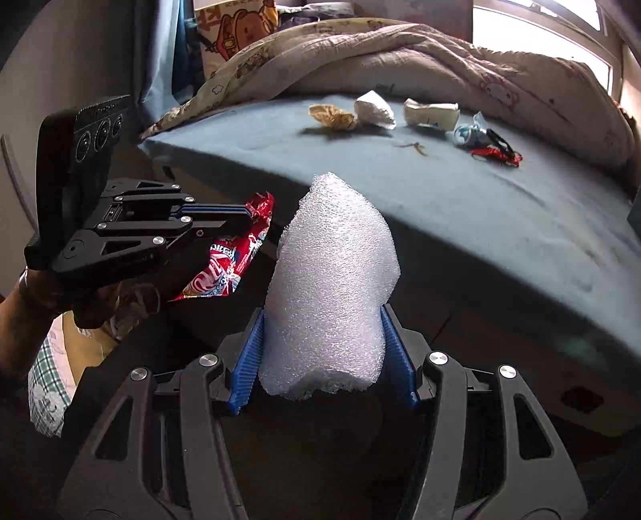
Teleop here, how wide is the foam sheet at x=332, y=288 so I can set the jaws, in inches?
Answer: 2.1 in
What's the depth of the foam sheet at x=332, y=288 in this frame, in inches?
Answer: 3.7 in
